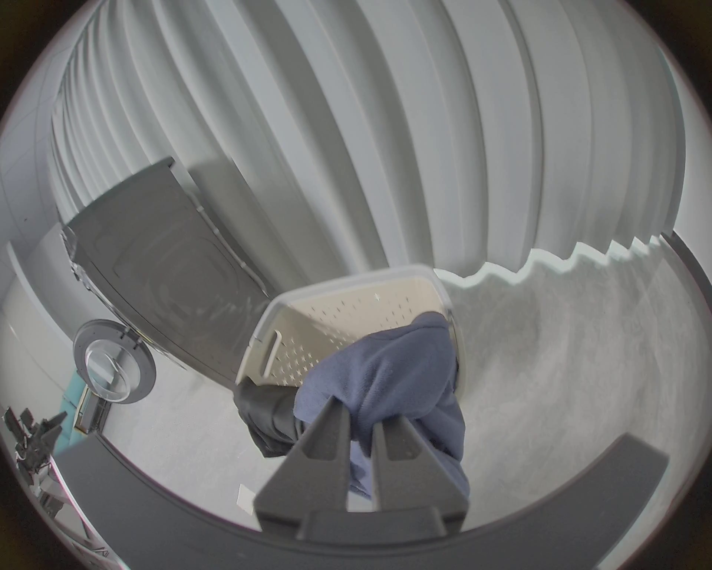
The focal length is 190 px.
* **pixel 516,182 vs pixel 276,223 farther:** pixel 276,223
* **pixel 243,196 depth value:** 648 mm
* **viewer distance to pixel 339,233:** 675 mm
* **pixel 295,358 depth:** 463 mm
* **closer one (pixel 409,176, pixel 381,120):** pixel 381,120
